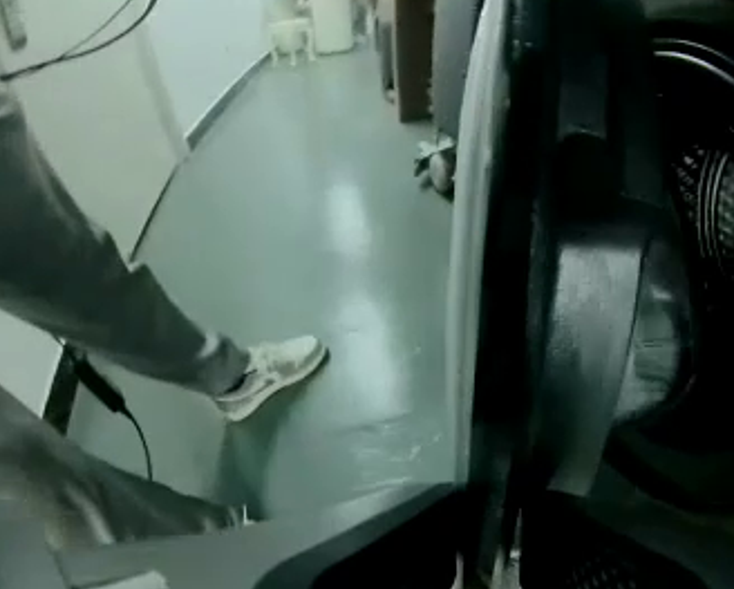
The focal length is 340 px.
### Guess how far the spot at pixel x=388, y=45 is from the lens.
about 5.6 ft

### Guess how far the spot at pixel x=408, y=294 is from the lens.
about 3.0 ft

### Guess how far the spot at pixel x=372, y=63 is from the lens.
about 9.2 ft

